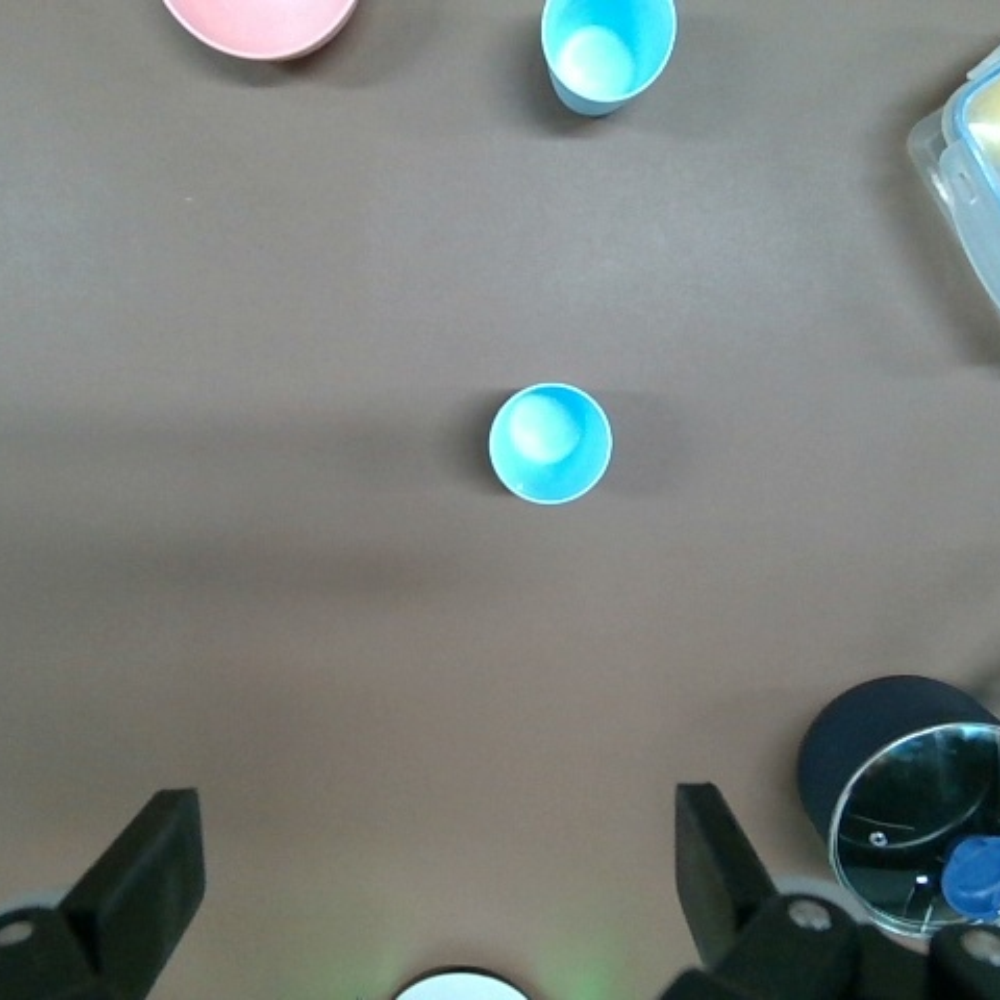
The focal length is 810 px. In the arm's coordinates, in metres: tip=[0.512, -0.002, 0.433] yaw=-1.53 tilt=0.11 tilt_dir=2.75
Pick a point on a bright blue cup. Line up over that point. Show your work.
Bright blue cup: pixel (553, 438)
Going straight down, the gripper lands at: (499, 466)
Offset right in the picture ≈ 0.038 m
Offset up in the picture ≈ 0.015 m
Picture right, in the arm's axes = (cos(yaw), sin(yaw)) = (cos(-1.53), sin(-1.53)) = (0.041, -0.999)
Picture up, in the arm's axes = (-sin(yaw), cos(yaw)) = (0.999, 0.041)
Move = offset right * picture right + offset up * picture up = 0.038 * (0.041, -0.999) + 0.015 * (0.999, 0.041) = (0.017, -0.037) m
New position = tip + move = (0.512, -0.002) + (0.017, -0.037) = (0.529, -0.039) m
Length of the move = sqrt(0.017^2 + (-0.037)^2) = 0.041 m
Lined up to begin with (within 0.02 m)? 0.041 >= 0.02, so no
